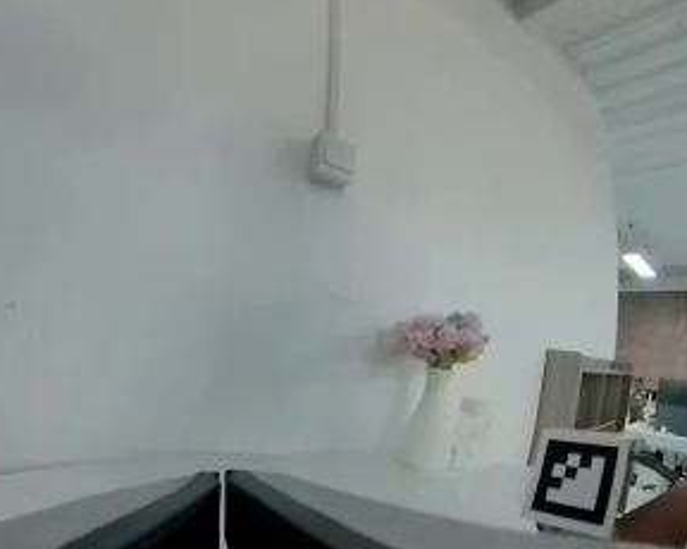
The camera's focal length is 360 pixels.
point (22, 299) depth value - 38.7 cm
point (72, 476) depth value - 34.6 cm
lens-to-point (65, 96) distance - 43.8 cm
